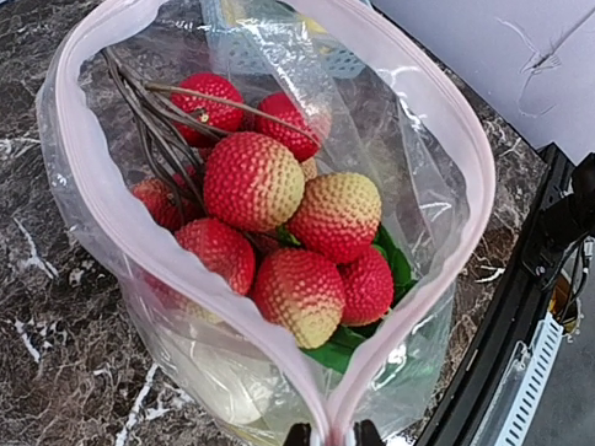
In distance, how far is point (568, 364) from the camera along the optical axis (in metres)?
0.452

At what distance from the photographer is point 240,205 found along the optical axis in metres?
0.149

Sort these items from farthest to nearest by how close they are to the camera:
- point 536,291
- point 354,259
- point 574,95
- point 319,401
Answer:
1. point 574,95
2. point 536,291
3. point 354,259
4. point 319,401

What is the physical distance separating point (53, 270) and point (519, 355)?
49.6 cm

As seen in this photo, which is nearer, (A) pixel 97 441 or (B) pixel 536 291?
(A) pixel 97 441

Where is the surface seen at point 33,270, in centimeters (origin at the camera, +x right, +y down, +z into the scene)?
(-22.6, 4.1, 31.2)

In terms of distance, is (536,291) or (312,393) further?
(536,291)

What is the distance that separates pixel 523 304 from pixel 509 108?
39.3cm

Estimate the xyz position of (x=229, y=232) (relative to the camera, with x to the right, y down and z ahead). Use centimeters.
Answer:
(-2.5, 0.4, 15.5)

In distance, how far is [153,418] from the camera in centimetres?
29.8

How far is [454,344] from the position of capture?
0.413 meters

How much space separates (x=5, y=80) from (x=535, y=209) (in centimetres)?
71.4

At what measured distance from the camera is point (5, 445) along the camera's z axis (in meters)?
0.245

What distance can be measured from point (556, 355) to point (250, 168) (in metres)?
0.498

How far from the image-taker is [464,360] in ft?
1.340

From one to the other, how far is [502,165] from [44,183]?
0.588 metres

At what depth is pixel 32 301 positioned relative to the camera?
0.302 meters

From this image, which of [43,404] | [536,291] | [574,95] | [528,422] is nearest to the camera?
[43,404]

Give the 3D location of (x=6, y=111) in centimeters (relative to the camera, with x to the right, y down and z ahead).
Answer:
(-30.6, -11.4, 35.9)

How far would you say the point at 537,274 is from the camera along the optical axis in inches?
19.21

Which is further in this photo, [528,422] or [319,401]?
[528,422]

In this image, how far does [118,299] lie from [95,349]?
0.047m

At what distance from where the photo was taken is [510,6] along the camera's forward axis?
56.5cm
